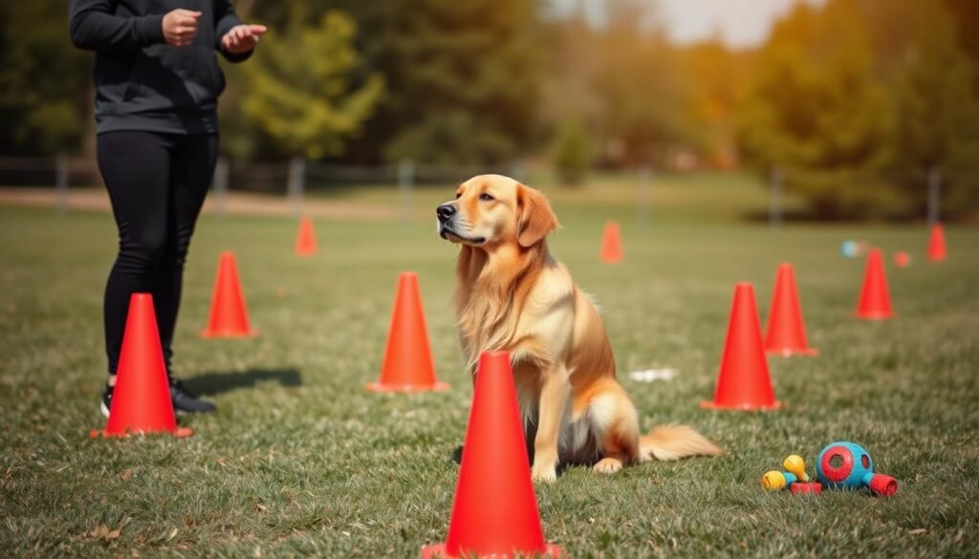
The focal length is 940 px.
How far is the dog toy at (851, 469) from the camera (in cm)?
376.2
